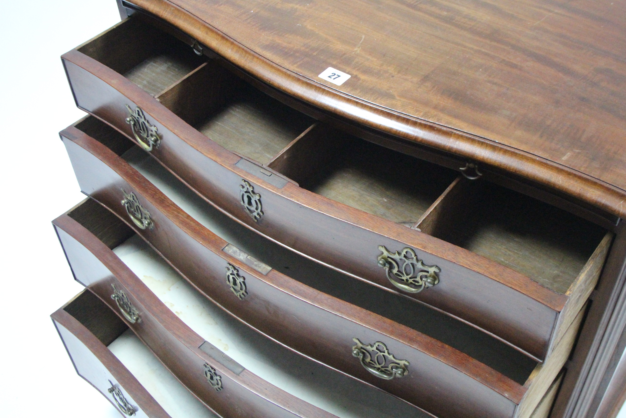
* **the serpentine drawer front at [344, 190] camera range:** 1.70 metres
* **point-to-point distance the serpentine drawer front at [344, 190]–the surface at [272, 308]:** 0.22 metres
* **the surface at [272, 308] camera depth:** 1.60 metres
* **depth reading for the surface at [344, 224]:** 1.48 metres
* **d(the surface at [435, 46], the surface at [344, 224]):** 0.31 metres
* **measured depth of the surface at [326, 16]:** 1.66 metres
